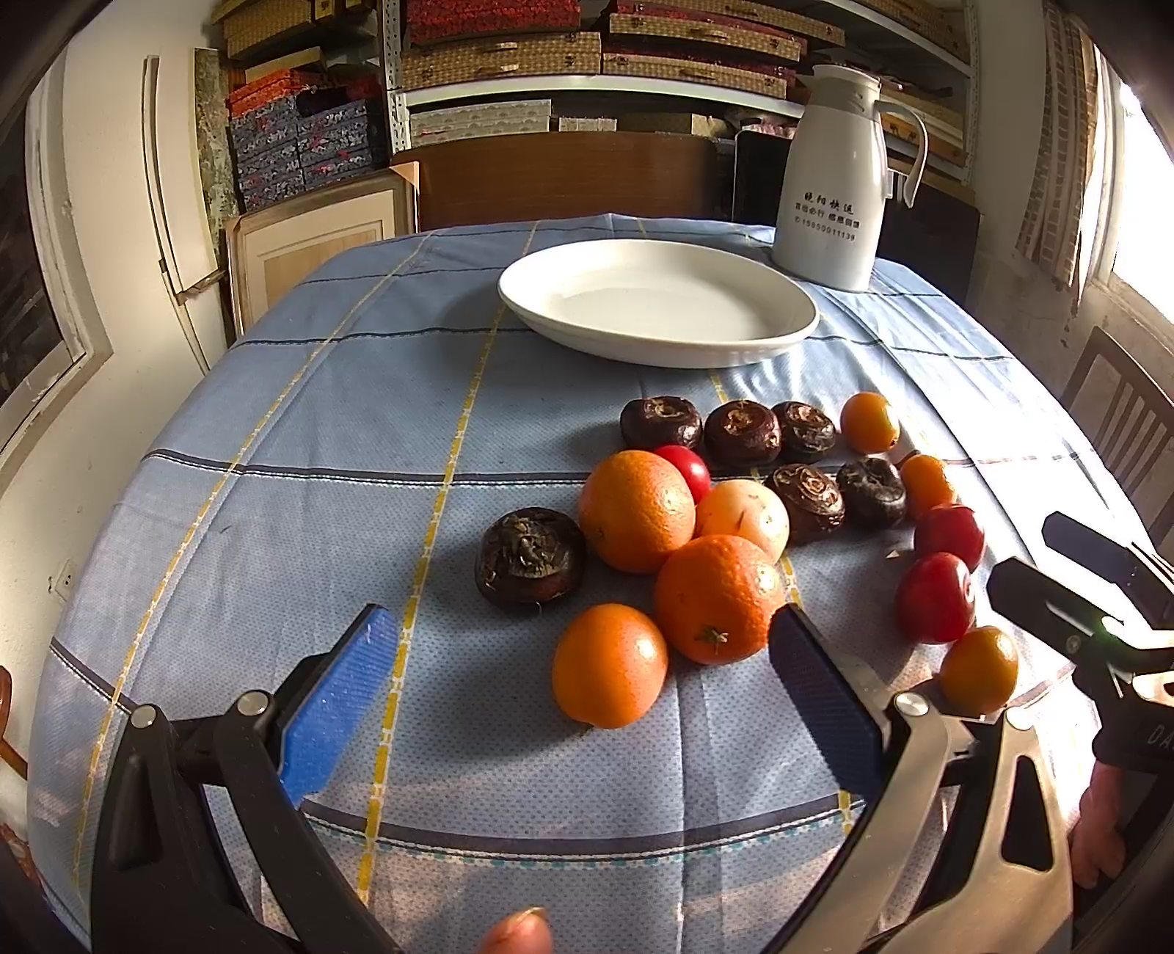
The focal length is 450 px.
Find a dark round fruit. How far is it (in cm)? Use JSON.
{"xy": [532, 558], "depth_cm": 15.8}
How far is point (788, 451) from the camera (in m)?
0.221
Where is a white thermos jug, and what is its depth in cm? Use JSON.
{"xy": [837, 164], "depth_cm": 36.2}
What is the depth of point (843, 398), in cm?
27.9
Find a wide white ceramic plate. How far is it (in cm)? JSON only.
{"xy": [625, 299], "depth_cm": 37.4}
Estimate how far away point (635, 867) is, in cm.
10.0
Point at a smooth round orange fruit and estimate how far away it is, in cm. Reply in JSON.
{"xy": [609, 671], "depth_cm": 12.2}
